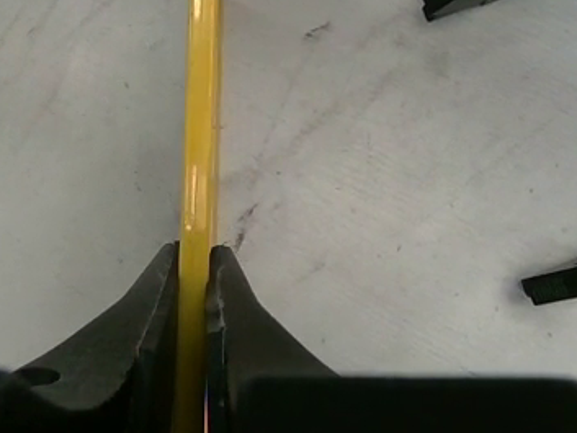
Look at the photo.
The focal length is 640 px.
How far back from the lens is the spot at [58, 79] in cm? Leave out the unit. 34.3
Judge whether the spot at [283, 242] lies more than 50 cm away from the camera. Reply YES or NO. NO
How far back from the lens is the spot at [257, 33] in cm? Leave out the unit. 33.9
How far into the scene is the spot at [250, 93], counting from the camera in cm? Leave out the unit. 33.6
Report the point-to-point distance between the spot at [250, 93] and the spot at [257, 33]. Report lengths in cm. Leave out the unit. 3.4
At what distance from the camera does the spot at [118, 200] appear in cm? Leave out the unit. 33.4
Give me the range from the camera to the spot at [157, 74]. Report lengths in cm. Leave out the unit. 34.0
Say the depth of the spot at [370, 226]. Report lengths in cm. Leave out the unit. 32.5
